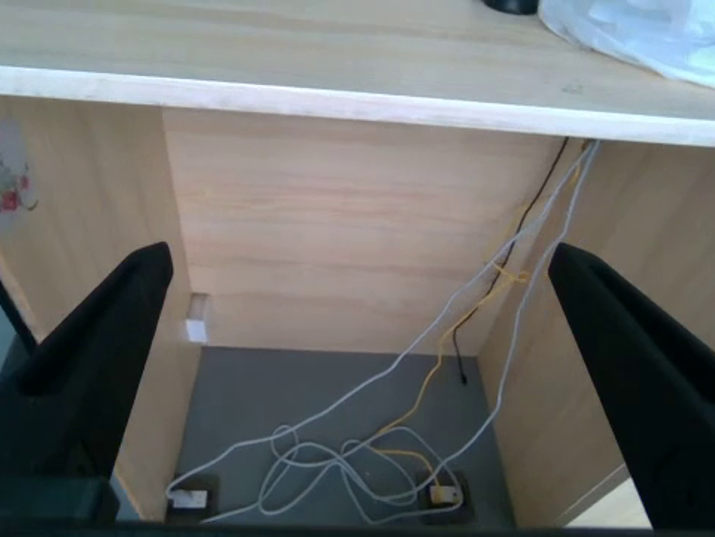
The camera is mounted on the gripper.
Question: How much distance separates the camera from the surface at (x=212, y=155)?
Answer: 92.3 centimeters.

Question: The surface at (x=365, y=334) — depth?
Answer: 131.0 centimeters.

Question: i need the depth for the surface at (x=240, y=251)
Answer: 108.7 centimeters.

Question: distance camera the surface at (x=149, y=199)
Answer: 82.7 centimeters.

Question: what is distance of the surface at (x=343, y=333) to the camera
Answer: 130.0 centimeters.

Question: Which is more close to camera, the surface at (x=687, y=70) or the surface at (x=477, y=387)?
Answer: The surface at (x=687, y=70).

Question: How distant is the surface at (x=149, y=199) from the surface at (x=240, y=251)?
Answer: 28.8 centimeters.

